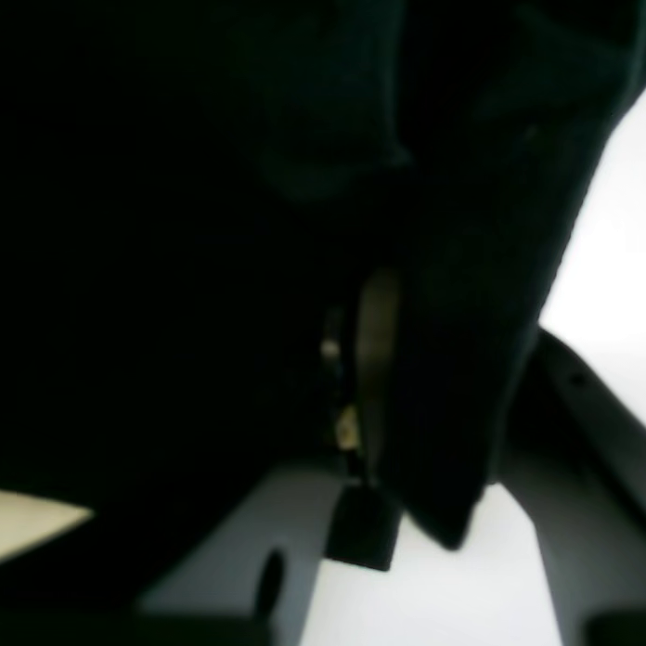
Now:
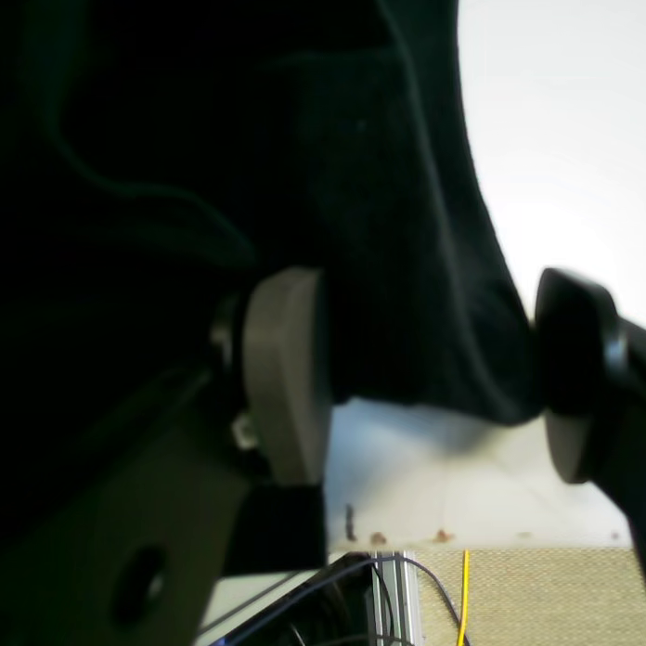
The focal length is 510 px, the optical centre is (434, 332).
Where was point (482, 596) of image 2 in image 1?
out of view
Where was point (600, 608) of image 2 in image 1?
out of view
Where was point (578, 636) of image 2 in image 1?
out of view
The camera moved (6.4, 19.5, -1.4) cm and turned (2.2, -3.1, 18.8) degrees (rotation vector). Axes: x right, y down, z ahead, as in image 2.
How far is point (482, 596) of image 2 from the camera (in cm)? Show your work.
In image 1: out of view, so can't triangulate
Depth ≈ 83.0 cm
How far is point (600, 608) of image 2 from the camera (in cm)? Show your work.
In image 1: out of view, so can't triangulate
Depth ≈ 80.1 cm
